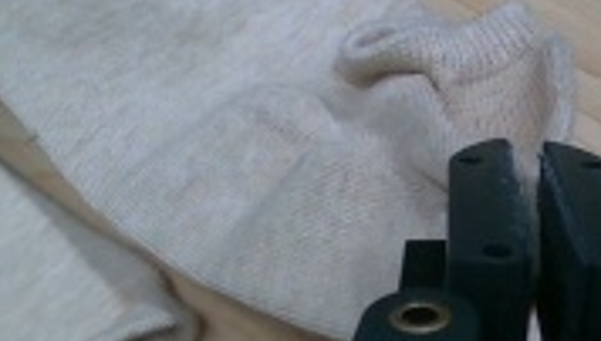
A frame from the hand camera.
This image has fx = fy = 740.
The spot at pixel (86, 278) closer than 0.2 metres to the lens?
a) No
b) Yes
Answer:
b
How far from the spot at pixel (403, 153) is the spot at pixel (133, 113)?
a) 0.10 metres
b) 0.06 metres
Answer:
b
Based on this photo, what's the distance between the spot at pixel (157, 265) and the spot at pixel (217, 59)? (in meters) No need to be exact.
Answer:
0.04 metres.
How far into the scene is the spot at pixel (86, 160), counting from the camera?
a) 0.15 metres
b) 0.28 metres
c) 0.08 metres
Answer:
a
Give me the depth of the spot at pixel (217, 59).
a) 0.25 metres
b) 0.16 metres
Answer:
b
